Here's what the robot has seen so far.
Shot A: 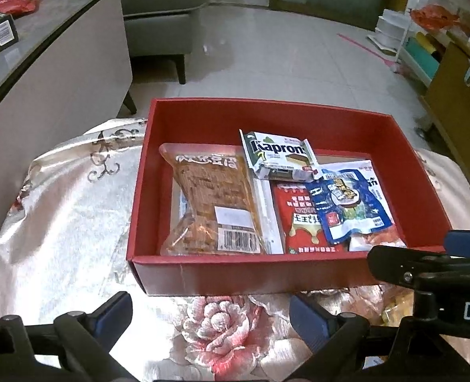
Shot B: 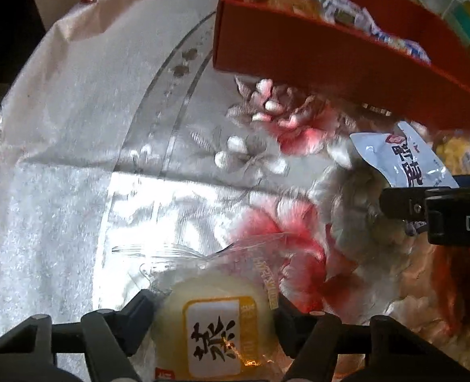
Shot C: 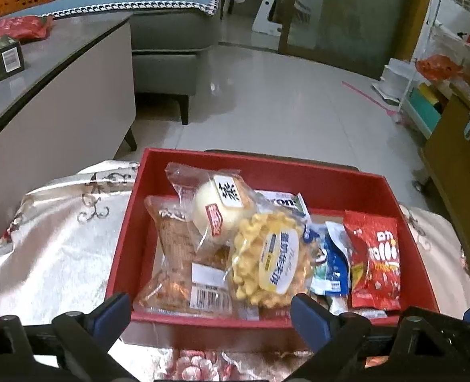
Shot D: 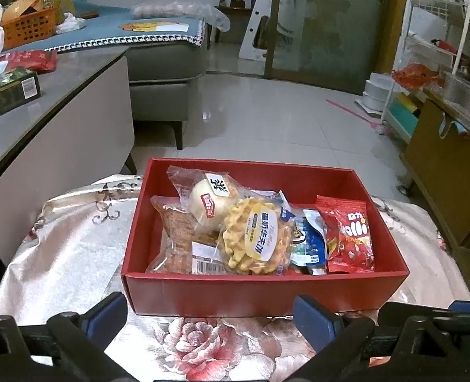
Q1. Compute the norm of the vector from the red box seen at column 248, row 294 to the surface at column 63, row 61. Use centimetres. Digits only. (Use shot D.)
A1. 64.9

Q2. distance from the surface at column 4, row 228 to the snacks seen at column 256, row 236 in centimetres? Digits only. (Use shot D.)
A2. 29.4

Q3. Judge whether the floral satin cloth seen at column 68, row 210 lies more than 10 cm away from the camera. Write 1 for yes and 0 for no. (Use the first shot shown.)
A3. 1

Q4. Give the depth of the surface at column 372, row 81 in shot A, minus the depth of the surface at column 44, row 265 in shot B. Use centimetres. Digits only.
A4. 93.9

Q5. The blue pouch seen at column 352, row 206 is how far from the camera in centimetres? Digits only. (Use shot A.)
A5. 27.4

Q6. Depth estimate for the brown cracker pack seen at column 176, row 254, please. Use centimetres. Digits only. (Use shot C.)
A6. 23.9

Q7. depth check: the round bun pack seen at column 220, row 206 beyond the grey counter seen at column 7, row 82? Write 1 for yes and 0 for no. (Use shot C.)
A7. 0

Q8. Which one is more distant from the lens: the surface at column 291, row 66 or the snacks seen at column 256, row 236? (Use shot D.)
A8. surface at column 291, row 66

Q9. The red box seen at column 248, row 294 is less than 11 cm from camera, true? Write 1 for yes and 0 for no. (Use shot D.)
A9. 0

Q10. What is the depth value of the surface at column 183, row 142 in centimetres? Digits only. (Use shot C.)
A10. 89.2

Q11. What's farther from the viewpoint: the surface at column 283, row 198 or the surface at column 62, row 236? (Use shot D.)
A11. surface at column 283, row 198

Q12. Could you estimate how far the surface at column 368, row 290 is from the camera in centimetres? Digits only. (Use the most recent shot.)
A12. 27.3

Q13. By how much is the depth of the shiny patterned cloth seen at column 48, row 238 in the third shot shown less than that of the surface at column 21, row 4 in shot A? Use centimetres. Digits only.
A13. 9.0

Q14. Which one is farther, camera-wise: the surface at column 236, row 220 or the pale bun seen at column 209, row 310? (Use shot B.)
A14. surface at column 236, row 220

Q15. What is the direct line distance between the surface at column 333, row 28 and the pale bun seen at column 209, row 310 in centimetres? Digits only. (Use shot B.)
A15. 20.1

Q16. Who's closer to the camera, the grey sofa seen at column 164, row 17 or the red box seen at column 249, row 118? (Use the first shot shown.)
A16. red box

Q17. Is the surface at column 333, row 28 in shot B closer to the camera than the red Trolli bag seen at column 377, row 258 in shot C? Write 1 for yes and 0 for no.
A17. 1

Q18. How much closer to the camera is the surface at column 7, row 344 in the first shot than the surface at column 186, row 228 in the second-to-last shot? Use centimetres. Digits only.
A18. 20.2

